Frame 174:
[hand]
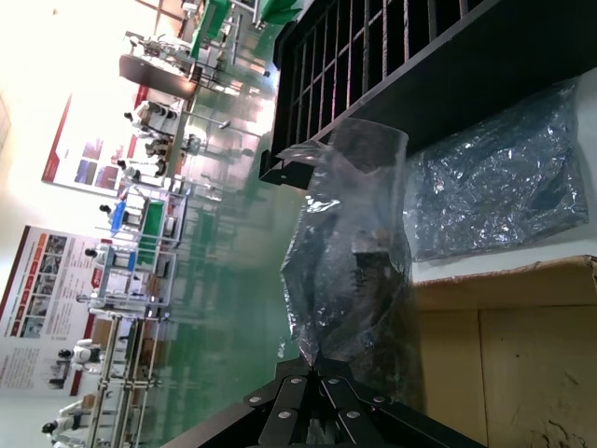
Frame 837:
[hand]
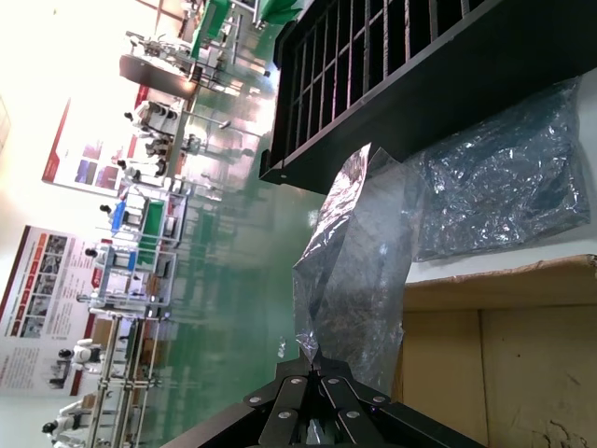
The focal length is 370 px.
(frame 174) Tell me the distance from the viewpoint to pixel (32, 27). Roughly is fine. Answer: 6.7 metres.
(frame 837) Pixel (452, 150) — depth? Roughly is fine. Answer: 0.5 metres.
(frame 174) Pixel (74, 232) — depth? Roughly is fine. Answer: 6.8 metres.
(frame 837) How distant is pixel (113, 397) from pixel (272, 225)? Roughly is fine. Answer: 4.9 metres.
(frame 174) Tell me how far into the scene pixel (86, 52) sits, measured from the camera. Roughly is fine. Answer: 7.1 metres.
